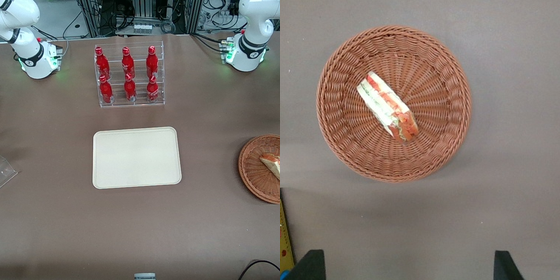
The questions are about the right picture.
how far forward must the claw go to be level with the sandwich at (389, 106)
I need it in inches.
approximately 13.6 inches
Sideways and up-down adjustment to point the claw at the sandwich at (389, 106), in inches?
2.4 inches to the left; 3.7 inches up
